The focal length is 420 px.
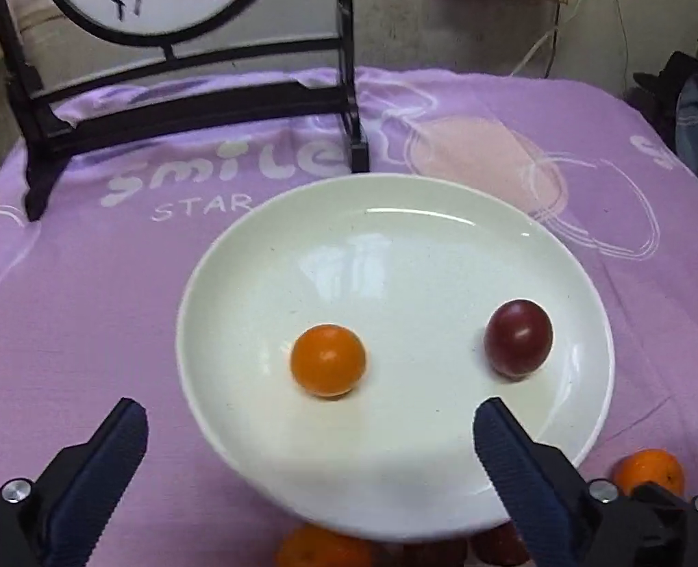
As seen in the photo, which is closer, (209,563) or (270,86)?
(209,563)

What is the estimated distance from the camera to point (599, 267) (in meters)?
0.291

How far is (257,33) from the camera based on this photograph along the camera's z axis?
86.0 centimetres

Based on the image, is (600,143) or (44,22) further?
(44,22)

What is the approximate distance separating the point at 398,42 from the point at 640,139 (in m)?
0.695

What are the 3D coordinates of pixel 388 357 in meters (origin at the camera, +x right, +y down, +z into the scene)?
(0.023, 0.043, 0.244)

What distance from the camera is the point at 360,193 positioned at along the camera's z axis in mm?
314

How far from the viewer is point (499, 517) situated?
0.152 m

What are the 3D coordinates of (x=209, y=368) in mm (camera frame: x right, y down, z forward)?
(-75, 46, 216)

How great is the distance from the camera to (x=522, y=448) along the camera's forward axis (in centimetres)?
8.7

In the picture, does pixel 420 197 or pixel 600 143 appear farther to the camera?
pixel 600 143

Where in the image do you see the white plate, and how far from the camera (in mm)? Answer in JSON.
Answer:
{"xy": [385, 222], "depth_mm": 310}

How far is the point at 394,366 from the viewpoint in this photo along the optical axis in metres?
0.240

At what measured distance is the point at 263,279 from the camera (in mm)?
276

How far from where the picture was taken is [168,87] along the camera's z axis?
1.551 ft

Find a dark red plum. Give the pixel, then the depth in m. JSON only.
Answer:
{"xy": [518, 339], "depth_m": 0.208}

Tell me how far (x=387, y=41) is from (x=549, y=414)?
98.0 cm

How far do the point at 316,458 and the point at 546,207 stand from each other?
277 millimetres

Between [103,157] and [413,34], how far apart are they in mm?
825
